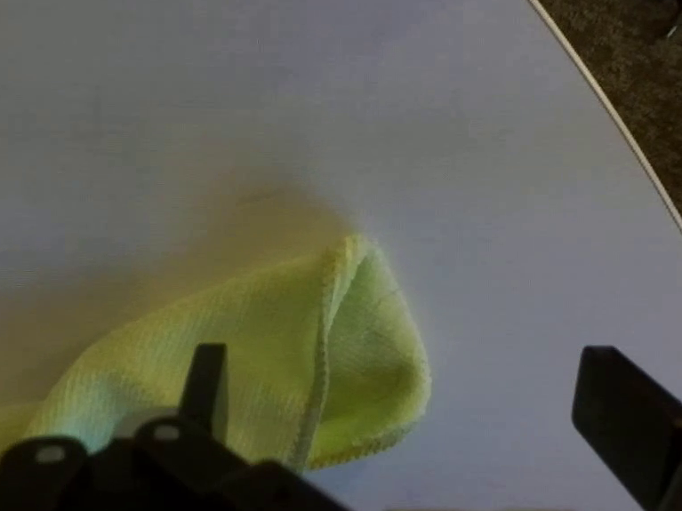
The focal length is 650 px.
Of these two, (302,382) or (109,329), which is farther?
(109,329)

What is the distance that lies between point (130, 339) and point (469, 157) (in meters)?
0.128

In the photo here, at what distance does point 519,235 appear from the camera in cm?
22.9

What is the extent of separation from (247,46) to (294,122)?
1.11 inches

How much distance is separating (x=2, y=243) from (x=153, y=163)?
0.061 metres

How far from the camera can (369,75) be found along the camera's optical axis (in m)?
0.215

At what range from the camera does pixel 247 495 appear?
0.291 ft

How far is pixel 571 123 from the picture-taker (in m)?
0.222

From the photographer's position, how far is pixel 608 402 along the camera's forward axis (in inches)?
5.92

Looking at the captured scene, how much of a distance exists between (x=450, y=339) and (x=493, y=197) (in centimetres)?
5.2

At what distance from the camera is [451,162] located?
0.223 meters

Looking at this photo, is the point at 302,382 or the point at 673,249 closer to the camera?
the point at 302,382

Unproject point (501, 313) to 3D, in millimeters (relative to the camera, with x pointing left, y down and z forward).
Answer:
(-56, 20, 234)

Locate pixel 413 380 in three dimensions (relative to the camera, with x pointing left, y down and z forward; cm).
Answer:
(-2.4, 4.2, 21.8)

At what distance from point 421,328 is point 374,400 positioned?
1.22 inches

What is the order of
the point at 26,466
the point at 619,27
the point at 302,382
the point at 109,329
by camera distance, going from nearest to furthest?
1. the point at 26,466
2. the point at 302,382
3. the point at 109,329
4. the point at 619,27

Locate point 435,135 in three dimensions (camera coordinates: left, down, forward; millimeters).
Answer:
(-31, -40, 220)

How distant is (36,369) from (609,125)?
0.214 metres

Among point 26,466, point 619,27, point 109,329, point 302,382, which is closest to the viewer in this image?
point 26,466

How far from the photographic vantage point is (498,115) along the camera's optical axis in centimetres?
22.0

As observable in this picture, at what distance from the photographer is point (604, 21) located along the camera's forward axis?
2.981 feet

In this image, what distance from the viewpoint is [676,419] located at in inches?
5.15
